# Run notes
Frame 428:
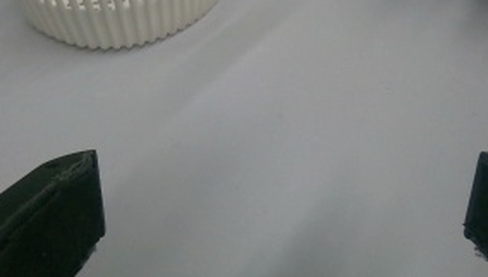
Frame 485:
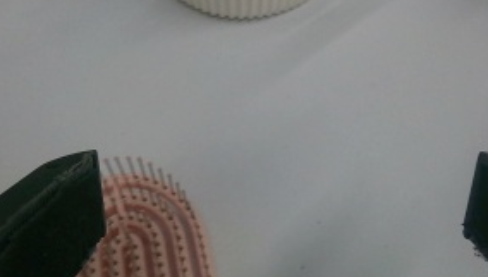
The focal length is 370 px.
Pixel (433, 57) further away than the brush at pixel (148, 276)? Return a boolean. True
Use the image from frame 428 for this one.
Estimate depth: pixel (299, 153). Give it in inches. As far as I can tell, pixel (299, 153) is 7.8 inches from the camera.
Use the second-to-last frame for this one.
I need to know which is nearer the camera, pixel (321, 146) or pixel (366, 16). In the depth comparison of pixel (321, 146) and pixel (366, 16), the closer one is pixel (321, 146).
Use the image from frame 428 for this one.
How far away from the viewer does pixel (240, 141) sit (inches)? Pixel (240, 141) has a depth from the camera of 7.9 inches.
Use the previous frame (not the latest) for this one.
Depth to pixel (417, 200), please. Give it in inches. Pixel (417, 200) appears at a camera distance of 7.3 inches.
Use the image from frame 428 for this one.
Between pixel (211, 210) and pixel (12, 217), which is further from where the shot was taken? Of pixel (12, 217) and pixel (211, 210), the one farther from the camera is pixel (211, 210).
